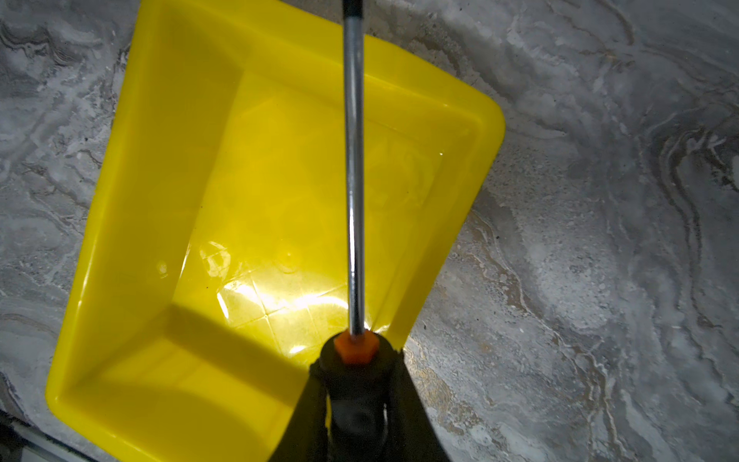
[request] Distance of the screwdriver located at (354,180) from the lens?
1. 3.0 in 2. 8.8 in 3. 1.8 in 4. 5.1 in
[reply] 1. 3.0 in
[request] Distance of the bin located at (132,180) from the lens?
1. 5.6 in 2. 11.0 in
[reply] 1. 5.6 in
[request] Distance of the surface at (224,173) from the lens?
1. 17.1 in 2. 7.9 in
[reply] 2. 7.9 in
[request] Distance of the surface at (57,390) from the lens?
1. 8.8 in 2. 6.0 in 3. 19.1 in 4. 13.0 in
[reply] 2. 6.0 in
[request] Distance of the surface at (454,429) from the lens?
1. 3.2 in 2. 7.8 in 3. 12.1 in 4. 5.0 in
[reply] 2. 7.8 in
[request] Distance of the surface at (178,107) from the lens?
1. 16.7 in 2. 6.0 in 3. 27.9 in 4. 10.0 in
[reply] 2. 6.0 in
